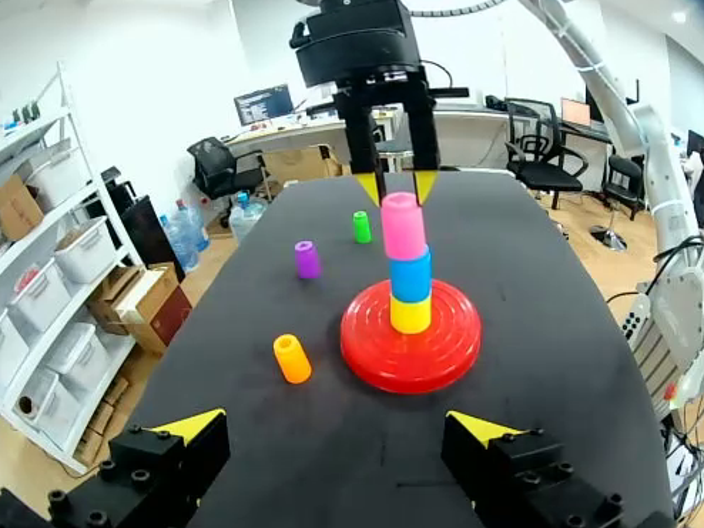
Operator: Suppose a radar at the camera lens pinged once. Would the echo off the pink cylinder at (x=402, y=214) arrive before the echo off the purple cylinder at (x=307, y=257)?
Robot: yes
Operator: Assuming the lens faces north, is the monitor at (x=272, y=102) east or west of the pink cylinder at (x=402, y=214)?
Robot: west
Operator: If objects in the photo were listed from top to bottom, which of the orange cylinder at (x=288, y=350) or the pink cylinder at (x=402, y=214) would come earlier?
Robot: the pink cylinder
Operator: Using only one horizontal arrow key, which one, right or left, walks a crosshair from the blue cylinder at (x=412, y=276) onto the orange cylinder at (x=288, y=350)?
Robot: left
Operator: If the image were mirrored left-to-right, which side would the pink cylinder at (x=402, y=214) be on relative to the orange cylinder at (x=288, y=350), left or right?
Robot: left
